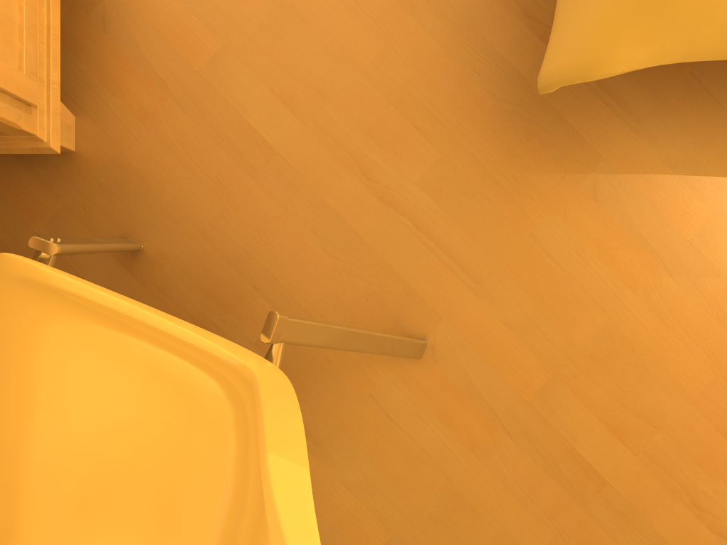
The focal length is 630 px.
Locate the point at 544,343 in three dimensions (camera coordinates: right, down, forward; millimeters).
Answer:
(310, 122, 1079)

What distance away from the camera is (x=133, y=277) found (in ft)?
3.54

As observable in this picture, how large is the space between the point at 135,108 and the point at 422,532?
877 millimetres

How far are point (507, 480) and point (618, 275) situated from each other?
40cm

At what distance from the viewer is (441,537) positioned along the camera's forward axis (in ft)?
3.54

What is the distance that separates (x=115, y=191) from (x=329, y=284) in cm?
40

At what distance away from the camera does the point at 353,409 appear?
108cm

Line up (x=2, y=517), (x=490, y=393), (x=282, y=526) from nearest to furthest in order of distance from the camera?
(x=282, y=526) < (x=2, y=517) < (x=490, y=393)

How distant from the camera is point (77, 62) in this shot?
1.08 meters

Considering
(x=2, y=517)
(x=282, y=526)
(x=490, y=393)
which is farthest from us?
(x=490, y=393)

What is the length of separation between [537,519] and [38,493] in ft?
2.58

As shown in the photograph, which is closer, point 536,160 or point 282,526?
point 282,526

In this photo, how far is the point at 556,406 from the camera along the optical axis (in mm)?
1078

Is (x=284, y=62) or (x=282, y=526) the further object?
(x=284, y=62)

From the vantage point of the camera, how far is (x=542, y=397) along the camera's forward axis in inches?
42.5

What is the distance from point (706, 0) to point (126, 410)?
29.7 inches

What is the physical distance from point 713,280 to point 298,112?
766mm

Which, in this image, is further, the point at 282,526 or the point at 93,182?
the point at 93,182

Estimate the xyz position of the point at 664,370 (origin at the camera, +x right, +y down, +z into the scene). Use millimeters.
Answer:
(515, 167, 1079)

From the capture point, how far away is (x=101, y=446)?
0.66 m

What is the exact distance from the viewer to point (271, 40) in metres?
1.08

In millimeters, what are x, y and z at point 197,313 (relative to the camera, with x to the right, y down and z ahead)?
(-285, 70, 1078)

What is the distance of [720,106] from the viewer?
108 centimetres
